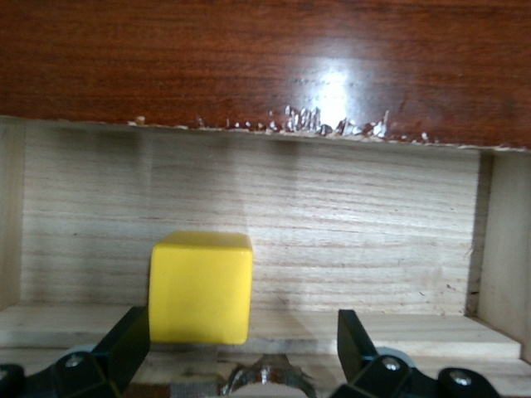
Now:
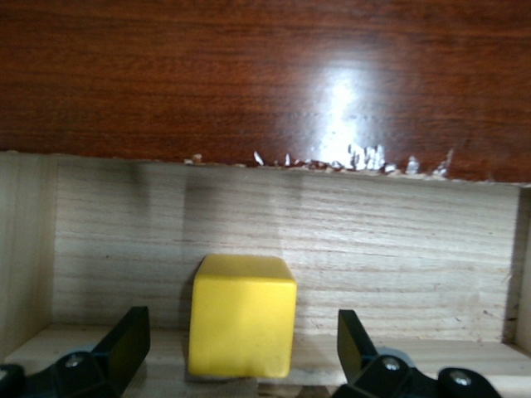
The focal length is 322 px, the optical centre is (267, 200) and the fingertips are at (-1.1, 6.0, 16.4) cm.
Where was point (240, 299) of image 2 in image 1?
[197, 267]
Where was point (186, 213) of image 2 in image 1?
[152, 191]
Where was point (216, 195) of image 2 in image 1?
[182, 173]
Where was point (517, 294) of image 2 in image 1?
[478, 268]
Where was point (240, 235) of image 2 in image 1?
[206, 213]
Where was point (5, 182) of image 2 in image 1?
out of view
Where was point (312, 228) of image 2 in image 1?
[277, 205]
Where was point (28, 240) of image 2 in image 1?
out of view
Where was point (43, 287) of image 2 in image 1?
[10, 265]
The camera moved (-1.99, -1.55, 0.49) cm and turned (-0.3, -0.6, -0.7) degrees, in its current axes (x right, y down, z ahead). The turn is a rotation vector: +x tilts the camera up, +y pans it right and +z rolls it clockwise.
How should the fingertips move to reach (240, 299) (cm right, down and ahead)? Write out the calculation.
Match in image 1: (197, 267)
Lens distortion: small
Without the rotation = (197, 267) rotated by (0.3, 0.6, 0.7) degrees = (200, 264)
Disparity in x = 200 - 240 = -40 px
Pixels from centre = 200 - 267 = -67 px
Depth = (focal length * move right - pixels from centre * move ahead) / disparity = (322 * (-1.99) - (-67) * 0.49) / (-40) = (-640.78 - (-32.83)) / (-40) = -607.95 / (-40) = 15.2 cm
Right of the camera = (x - centre x) * depth / focal length = (240 - 267) * 15.2 / 322 = -1.3 cm
Down from the camera = (y - centre y) * depth / focal length = (299 - 200) * 15.2 / 322 = 4.7 cm
Offset = (right, down, depth) - fingertips = (-1.3, 4.7, 15.2) - (-1.1, 6.0, 16.4) = (-0.2, -1.3, -1.2) cm
Would the fingertips close on that exact spot? maybe
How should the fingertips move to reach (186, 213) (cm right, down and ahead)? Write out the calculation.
Match in image 1: (152, 191)
Lens distortion: small
Without the rotation = (152, 191) rotated by (0.3, 0.6, 0.7) degrees = (156, 188)
Disparity in x = 156 - 186 = -30 px
Pixels from centre = 156 - 267 = -111 px
Depth = (focal length * move right - pixels from centre * move ahead) / disparity = (322 * (-1.99) - (-111) * 0.49) / (-30) = (-640.78 - (-54.39)) / (-30) = -586.39 / (-30) = 19.5 cm
Right of the camera = (x - centre x) * depth / focal length = (186 - 267) * 19.5 / 322 = -4.9 cm
Down from the camera = (y - centre y) * depth / focal length = (213 - 200) * 19.5 / 322 = 0.8 cm
Offset = (right, down, depth) - fingertips = (-4.9, 0.8, 19.5) - (-1.1, 6.0, 16.4) = (-3.8, -5.2, 3.1) cm
Would the fingertips close on that exact spot? no
